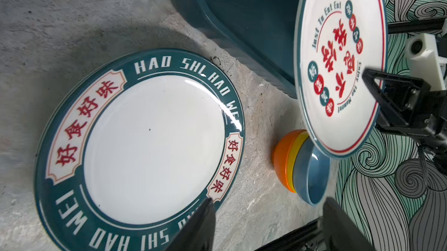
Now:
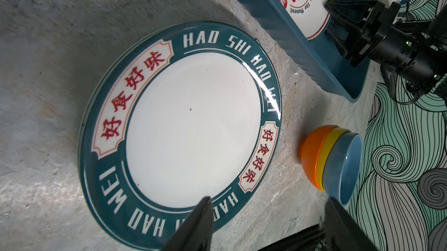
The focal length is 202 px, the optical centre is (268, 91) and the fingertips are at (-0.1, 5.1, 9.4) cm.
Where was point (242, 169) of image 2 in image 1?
[210, 180]
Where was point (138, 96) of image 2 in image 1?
[93, 122]
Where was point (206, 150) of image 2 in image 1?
[169, 166]
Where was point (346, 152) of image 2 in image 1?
[311, 154]
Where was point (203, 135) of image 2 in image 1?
[165, 152]
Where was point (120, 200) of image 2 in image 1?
[80, 222]
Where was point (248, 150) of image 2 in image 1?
[214, 162]
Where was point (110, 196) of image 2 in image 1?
[69, 218]
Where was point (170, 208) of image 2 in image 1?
[135, 225]
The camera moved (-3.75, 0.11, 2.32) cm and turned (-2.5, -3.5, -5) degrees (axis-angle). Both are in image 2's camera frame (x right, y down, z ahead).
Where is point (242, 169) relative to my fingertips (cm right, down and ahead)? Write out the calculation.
In image 1: (210, 180)
Lens distortion: small
With the camera's turn undone = (210, 180) rotated by (2.5, 3.5, 5) degrees = (217, 164)
Disparity in x = 217 - 242 = -25 px
Pixels from centre = 217 - 268 = -51 px
Depth = (focal length * move right - pixels from centre * move ahead) / disparity = (202 * (-3.75) - (-51) * 2.32) / (-25) = (-757.5 - (-118.32)) / (-25) = -639.18 / (-25) = 25.6 cm
Right of the camera: about -3.3 cm
Down from the camera: about 9.3 cm
From the fingertips = (right, down, depth) - fingertips = (-3.3, 9.3, 25.6) - (-0.1, 5.1, 9.4) = (-3.2, 4.2, 16.2) cm
Is that point where the fingertips would close? no
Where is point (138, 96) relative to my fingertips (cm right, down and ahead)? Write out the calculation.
In image 1: (93, 122)
Lens distortion: small
With the camera's turn undone = (93, 122) rotated by (2.5, 3.5, 5) degrees = (113, 98)
Disparity in x = 113 - 138 = -25 px
Pixels from centre = 113 - 268 = -155 px
Depth = (focal length * move right - pixels from centre * move ahead) / disparity = (202 * (-3.75) - (-155) * 2.32) / (-25) = (-757.5 - (-359.6)) / (-25) = -397.9 / (-25) = 15.9 cm
Right of the camera = (x - centre x) * depth / focal length = (138 - 268) * 15.9 / 202 = -10.2 cm
Down from the camera = (y - centre y) * depth / focal length = (96 - 91) * 15.9 / 202 = 0.4 cm
From the fingertips = (right, down, depth) - fingertips = (-10.2, 0.4, 15.9) - (-0.1, 5.1, 9.4) = (-10.1, -4.7, 6.5) cm
Is that point where the fingertips would close? no
